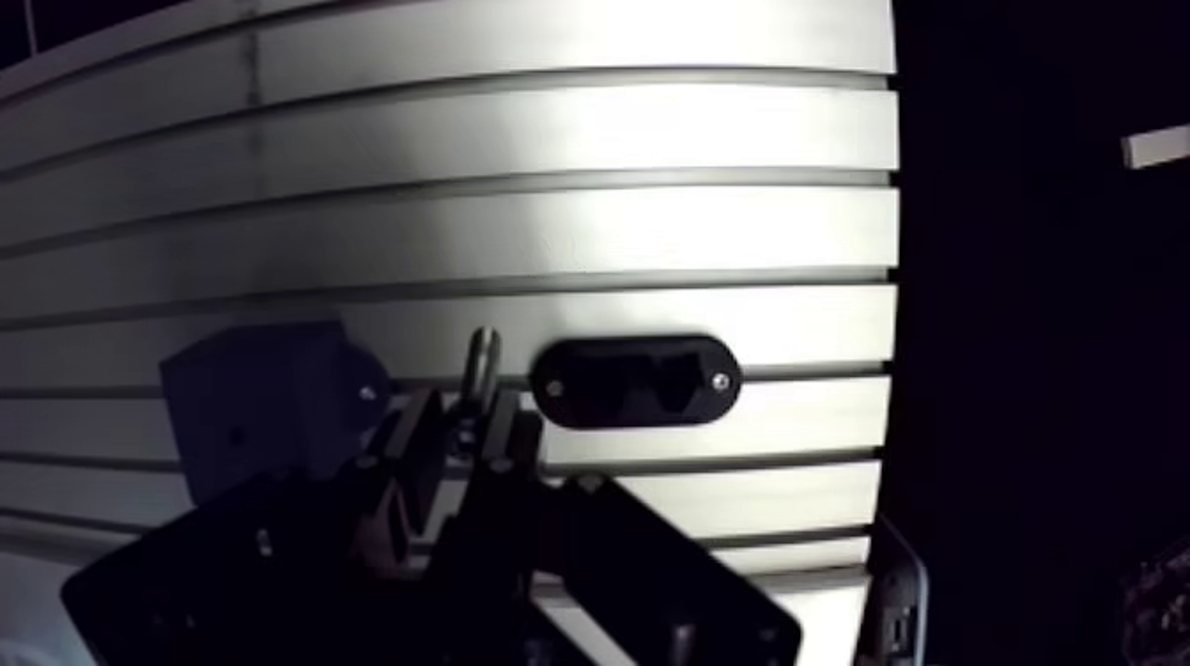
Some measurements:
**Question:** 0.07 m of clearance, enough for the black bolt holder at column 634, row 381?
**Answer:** Yes

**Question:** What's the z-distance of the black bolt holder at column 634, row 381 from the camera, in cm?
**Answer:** Maybe 31.7 cm.

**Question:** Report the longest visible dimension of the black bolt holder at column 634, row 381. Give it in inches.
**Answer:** Around 4.1 in, longest side.

